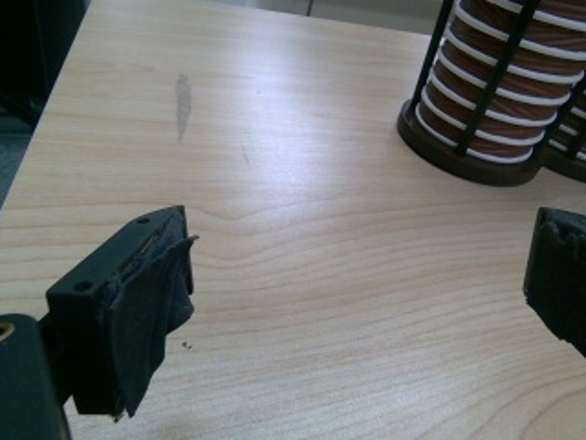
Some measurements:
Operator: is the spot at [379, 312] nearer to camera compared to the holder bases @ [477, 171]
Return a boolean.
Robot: true
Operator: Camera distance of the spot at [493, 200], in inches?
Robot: Estimated at 9.5 in.
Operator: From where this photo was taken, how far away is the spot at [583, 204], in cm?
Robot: It's about 25.8 cm away.
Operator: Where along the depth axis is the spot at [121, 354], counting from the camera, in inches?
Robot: The camera is 2.7 in from the spot at [121, 354].
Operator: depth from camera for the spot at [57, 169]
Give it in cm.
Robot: The depth is 19.7 cm.
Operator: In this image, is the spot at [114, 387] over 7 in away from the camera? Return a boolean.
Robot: false
